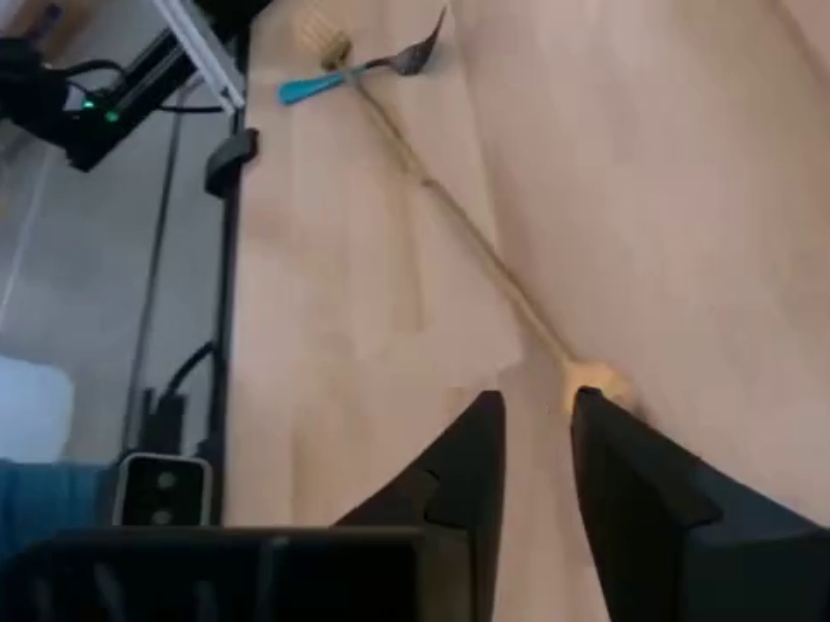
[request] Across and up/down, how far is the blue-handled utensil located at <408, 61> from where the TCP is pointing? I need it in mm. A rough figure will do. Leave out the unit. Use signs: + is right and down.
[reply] -60, -80
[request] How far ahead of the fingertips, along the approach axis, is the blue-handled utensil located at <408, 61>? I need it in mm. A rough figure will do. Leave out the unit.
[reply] 271
